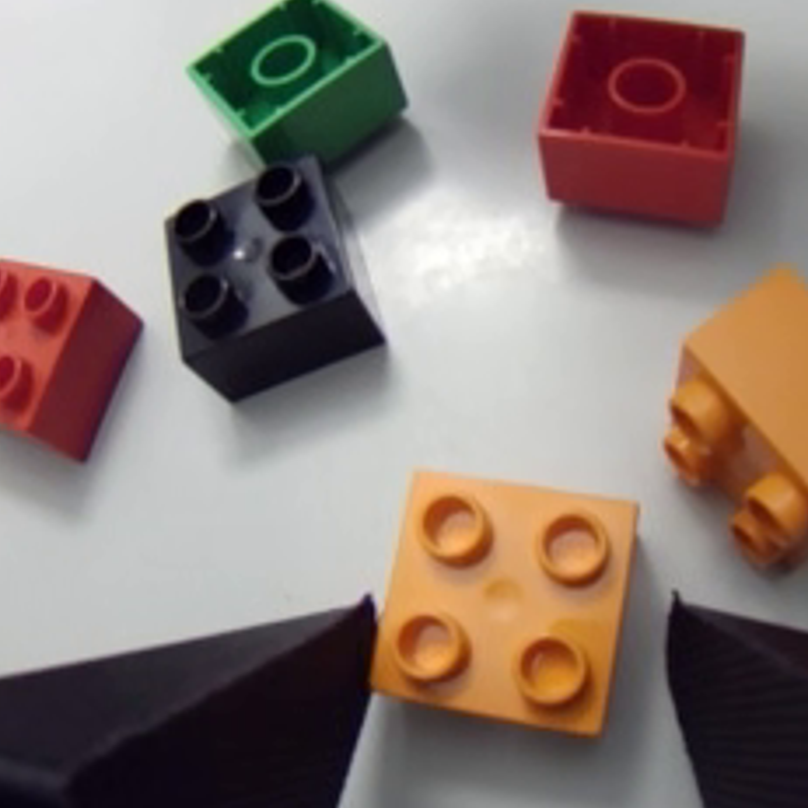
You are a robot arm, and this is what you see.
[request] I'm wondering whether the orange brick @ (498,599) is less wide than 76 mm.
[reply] Yep.
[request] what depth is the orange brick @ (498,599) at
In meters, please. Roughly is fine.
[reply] The depth is 0.10 m.
